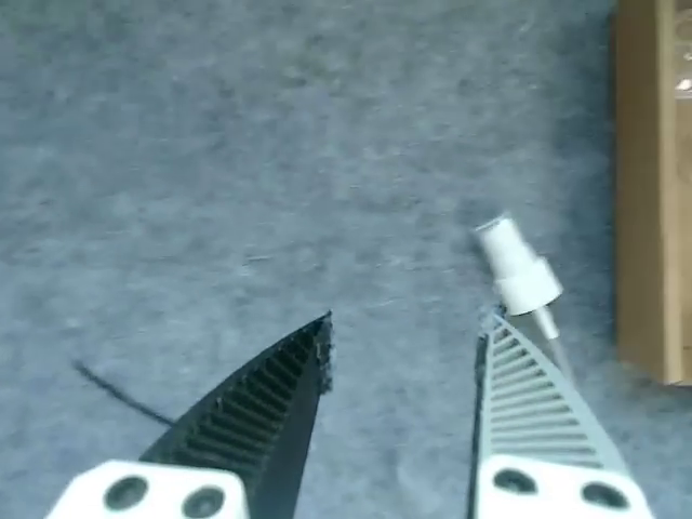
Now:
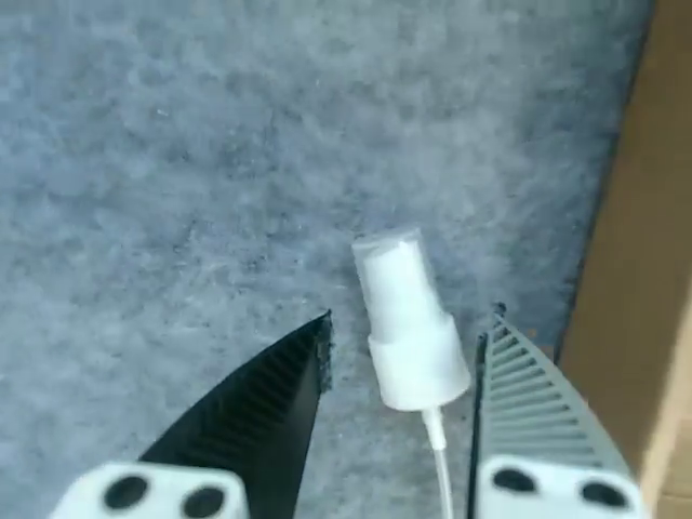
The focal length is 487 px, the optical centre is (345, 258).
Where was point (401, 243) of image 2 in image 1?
[501, 221]
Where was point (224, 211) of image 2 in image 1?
[395, 230]
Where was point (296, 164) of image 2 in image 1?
[430, 195]
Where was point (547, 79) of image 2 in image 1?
[562, 112]
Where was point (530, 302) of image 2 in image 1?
[589, 241]
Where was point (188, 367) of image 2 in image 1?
[391, 325]
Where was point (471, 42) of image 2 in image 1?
[513, 105]
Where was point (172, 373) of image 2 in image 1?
[383, 330]
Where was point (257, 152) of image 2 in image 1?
[407, 194]
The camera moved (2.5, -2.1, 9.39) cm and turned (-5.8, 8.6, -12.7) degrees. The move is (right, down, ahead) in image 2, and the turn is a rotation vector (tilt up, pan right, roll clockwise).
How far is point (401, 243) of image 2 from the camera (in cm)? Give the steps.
Same point in image 1: (501, 221)
Lens distortion: small
Corrected for the turn = (501, 221) rotated by (5.8, -8.6, 12.7) degrees = (435, 200)
Parallax in y = 200 - 243 = -43 px
Pixels from centre = 200 - 258 = -58 px
Depth = (focal length * move down - pixels from centre * move ahead) / parallax = (487 * (-2.1) - (-58) * 9.39) / (-43) = (-1022.7 - (-544.62)) / (-43) = -478.08 / (-43) = 11.1 cm
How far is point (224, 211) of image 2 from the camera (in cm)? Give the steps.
Same point in image 1: (395, 230)
Lens distortion: small
Corrected for the turn = (395, 230) rotated by (5.8, -8.6, 12.7) degrees = (333, 184)
Parallax in x = 333 - 224 = 109 px
Pixels from centre = 333 - 345 = -12 px
Depth = (focal length * move right - pixels from centre * move ahead) / parallax = (487 * 2.5 - (-12) * 9.39) / 109 = (1217.5 - (-112.68)) / 109 = 1330.18 / 109 = 12.2 cm
